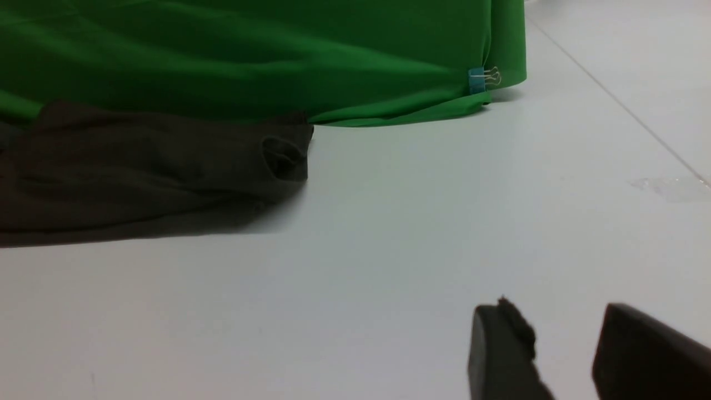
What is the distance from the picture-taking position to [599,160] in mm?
487

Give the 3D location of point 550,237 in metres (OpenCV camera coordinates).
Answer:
(0.154, 0.024, 0.395)

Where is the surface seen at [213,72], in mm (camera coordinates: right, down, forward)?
(-169, -162, 612)

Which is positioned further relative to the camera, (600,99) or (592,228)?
(600,99)

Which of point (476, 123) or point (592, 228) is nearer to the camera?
point (592, 228)

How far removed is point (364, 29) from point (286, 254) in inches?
12.58

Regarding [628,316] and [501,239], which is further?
[501,239]

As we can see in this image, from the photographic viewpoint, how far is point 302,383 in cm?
29.8

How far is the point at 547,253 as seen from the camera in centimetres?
38.0

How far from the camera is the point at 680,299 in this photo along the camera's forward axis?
1.090 feet

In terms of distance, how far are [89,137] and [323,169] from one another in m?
0.262

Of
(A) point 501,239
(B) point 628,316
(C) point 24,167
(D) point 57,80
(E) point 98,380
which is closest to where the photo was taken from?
(B) point 628,316

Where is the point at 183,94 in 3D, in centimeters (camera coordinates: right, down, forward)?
(-21.0, -13.9, 62.5)

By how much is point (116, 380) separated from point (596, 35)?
82.5cm

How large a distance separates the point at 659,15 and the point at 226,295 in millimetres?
903

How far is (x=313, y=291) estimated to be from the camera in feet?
1.193

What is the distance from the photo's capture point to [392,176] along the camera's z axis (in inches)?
19.70

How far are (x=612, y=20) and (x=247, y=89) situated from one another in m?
0.649

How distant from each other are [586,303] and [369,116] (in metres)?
0.367

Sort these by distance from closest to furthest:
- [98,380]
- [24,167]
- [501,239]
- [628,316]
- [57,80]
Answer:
[628,316] < [98,380] < [501,239] < [24,167] < [57,80]

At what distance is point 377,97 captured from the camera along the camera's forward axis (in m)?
0.634

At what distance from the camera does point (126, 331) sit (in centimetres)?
34.3

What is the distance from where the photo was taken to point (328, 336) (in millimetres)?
327
